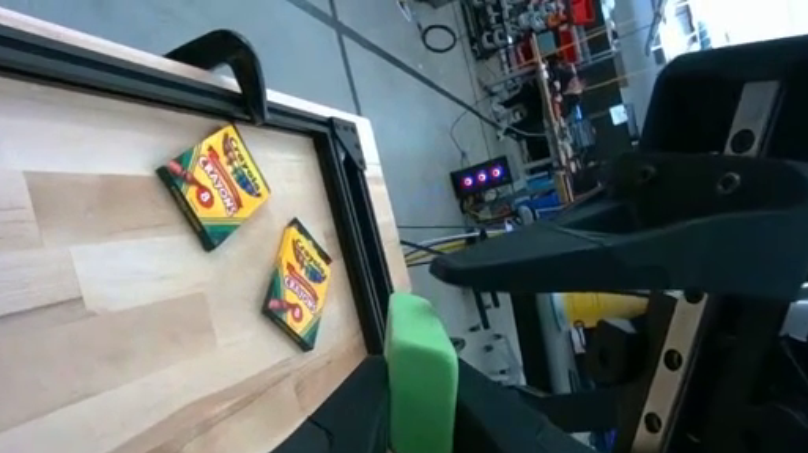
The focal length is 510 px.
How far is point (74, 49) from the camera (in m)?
0.30
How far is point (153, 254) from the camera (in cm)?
34.5
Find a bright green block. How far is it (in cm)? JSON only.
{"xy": [419, 348], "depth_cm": 8.6}
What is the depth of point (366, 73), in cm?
300.1
